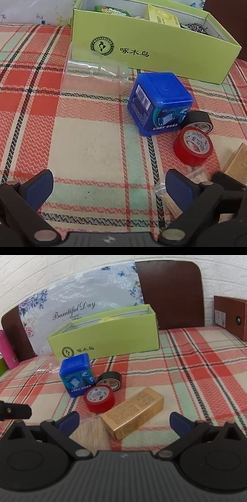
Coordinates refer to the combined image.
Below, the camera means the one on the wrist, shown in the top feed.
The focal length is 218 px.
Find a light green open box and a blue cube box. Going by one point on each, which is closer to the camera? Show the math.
Light green open box: at (153, 50), depth ≈ 31.7 cm
Blue cube box: at (160, 103), depth ≈ 21.7 cm
Compare the depths: 21.7 < 31.7
Closer: blue cube box
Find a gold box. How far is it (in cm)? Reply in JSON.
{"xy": [240, 163], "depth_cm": 22.1}
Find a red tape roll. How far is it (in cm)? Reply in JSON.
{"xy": [194, 145], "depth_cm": 23.6}
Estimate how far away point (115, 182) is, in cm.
20.9
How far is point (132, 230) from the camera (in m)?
0.176
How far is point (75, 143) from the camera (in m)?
0.233
